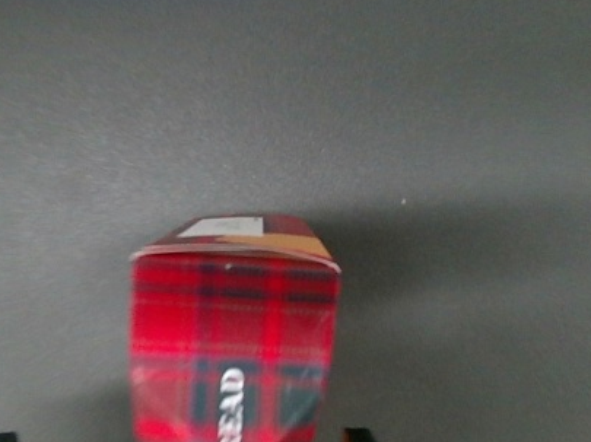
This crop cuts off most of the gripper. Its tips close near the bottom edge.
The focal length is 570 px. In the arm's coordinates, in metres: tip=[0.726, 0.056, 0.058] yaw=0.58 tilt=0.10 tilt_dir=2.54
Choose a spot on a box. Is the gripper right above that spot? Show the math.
Box: pixel (235, 391)
Spot straight below the gripper: (176, 435)
Error right in the image ~ 0.017 m
Error up in the image ~ 0.028 m
Image right, in the arm's axes = (cos(yaw), sin(yaw)) = (cos(0.58), sin(0.58)) = (0.836, 0.548)
Image up, in the arm's axes = (-sin(yaw), cos(yaw)) = (-0.548, 0.836)
Move = error right * image right + error up * image up = 0.017 * (0.836, 0.548) + 0.028 * (-0.548, 0.836) = (-0.001, 0.033) m
Target = tip + move = (0.726, 0.056) + (-0.001, 0.033) = (0.725, 0.089) m
Distance to move = sqrt((-0.001)**2 + 0.033**2) = 0.033 m
Lined up (within 0.02 m)? 0.033 >= 0.02, so no
